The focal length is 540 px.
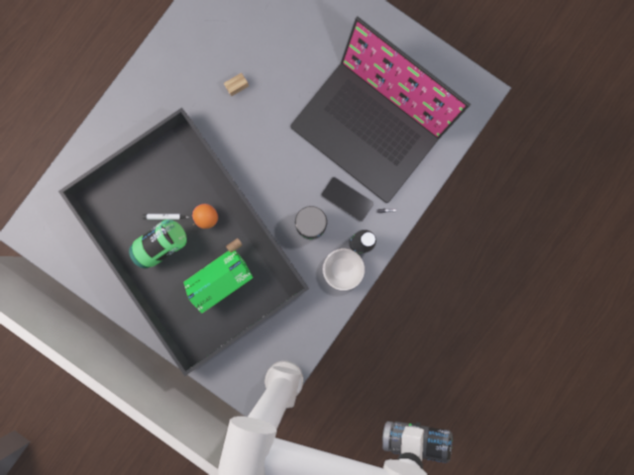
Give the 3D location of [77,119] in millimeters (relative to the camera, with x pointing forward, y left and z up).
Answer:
(2206, 971, 480)

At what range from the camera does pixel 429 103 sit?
4.677 ft

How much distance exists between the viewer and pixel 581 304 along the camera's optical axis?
2.191 m

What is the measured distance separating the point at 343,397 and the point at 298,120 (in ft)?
3.806

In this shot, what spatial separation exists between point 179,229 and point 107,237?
9.15 inches

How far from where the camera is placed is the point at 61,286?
5.695 ft

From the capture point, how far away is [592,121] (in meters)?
2.234

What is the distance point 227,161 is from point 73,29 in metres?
1.197

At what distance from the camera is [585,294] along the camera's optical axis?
219.4 cm

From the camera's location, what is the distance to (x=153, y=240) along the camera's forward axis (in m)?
1.407

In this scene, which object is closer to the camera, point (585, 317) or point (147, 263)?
point (147, 263)

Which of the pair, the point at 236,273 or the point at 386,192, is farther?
the point at 386,192

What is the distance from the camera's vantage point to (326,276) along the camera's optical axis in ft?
4.900

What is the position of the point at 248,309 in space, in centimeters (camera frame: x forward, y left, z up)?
(151.4, 19.2, -20.0)

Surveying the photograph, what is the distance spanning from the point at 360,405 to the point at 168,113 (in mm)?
1329

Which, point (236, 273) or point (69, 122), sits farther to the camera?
point (69, 122)

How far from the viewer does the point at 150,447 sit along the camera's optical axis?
2.138 meters
